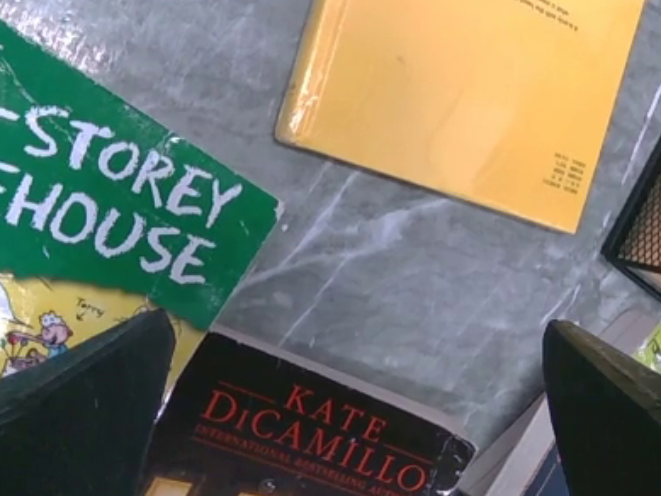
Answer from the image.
The surface at x=128, y=457 is at a depth of 12.8 cm.
The surface at x=238, y=84 has a depth from the camera of 25.0 cm.
The range from the camera to the surface at x=451, y=250 is 29.6 cm.
The distance between the lens and the surface at x=558, y=95 is 28.6 cm.
